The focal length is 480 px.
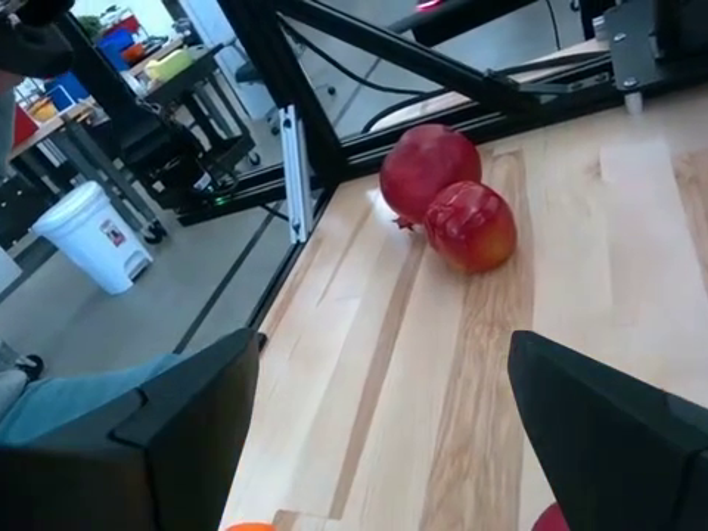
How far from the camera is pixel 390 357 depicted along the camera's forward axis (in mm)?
321

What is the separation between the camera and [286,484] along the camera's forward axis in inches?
11.06

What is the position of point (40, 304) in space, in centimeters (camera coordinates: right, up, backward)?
(-232.8, -29.0, -346.5)

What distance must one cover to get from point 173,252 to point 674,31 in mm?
3008

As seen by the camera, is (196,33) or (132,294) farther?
(196,33)

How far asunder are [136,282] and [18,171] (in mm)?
1245

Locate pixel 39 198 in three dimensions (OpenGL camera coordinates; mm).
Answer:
(-2246, 478, -3330)

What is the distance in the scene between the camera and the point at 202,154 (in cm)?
68.7

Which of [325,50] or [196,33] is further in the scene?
[196,33]

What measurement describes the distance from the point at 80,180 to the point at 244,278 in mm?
1852

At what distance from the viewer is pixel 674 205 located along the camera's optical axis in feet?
1.014

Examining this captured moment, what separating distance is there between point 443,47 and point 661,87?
473 millimetres

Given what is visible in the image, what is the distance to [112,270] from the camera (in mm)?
2888

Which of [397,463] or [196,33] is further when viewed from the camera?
[196,33]

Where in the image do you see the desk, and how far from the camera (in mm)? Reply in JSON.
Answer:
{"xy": [634, 266], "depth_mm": 288}

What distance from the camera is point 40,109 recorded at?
283.7 cm

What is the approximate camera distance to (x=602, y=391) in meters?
0.076

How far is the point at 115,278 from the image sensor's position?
290.6 centimetres
